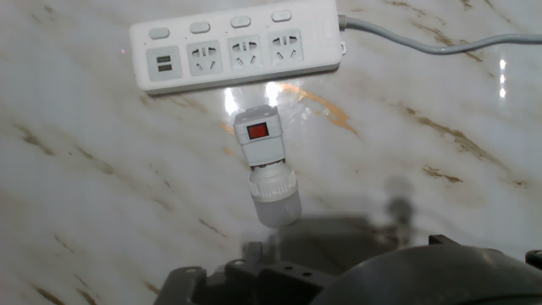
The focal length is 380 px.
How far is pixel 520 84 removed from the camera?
42.3 centimetres

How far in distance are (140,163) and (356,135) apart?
24.2cm

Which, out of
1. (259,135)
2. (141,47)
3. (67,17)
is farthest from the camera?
(67,17)

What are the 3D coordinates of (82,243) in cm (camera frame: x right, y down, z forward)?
(-21.5, 9.9, 42.7)

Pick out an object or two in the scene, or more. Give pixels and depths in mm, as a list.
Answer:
- bulb (277, 201): 375 mm

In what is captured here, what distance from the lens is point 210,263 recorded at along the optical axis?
42.7cm

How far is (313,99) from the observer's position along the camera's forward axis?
424 millimetres

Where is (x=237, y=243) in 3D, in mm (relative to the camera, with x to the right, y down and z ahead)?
(-44, 100, 426)

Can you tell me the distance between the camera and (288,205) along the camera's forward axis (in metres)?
0.38

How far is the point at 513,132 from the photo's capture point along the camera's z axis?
425 mm

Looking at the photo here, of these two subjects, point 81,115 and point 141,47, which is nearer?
point 141,47

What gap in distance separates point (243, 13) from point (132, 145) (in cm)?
18.6

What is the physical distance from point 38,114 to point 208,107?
187mm

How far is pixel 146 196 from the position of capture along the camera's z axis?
0.43m

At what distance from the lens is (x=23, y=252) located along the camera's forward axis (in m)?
0.43

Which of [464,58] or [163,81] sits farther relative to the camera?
[464,58]

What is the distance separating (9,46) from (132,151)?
17.7cm

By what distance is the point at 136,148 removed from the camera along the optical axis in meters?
0.42
